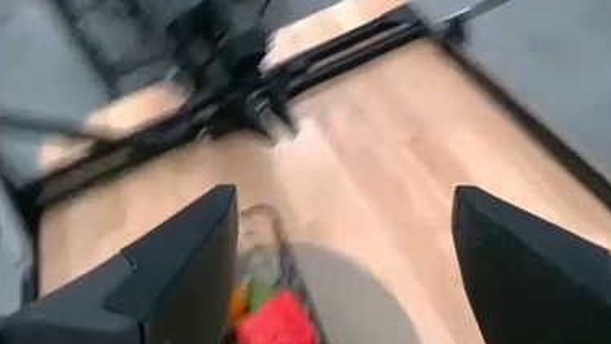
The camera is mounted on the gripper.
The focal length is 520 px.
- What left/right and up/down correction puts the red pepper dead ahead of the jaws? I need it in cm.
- Left by 1.7 centimeters / down by 29.9 centimeters.
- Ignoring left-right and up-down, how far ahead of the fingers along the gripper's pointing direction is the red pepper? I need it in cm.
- About 28.6 centimeters.
